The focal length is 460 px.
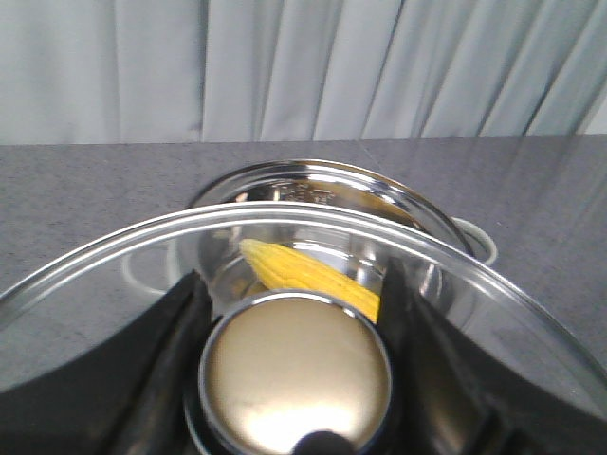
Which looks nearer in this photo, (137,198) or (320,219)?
(320,219)

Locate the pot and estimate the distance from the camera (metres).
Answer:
(313, 180), 0.450 metres

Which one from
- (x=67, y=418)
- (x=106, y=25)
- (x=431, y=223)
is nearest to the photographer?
(x=67, y=418)

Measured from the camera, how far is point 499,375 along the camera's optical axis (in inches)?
3.05

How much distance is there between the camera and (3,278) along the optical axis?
1.465 feet

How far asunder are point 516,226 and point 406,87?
11.52 inches

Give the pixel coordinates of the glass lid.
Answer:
[284, 216]

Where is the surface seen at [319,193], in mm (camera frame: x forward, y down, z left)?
(455, -12, -14)

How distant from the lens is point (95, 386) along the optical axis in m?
0.070

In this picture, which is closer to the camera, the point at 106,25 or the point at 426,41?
the point at 106,25

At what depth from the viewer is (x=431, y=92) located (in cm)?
82.0

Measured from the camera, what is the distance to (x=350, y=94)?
2.506 ft

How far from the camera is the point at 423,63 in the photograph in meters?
0.776

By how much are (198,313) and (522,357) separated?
0.423 feet

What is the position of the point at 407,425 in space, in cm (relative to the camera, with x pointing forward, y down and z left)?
(9.2, 4.3, -2.0)

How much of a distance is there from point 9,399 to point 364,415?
57mm

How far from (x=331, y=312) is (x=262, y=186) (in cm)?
33.2

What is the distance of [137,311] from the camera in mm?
404

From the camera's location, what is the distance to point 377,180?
449 millimetres
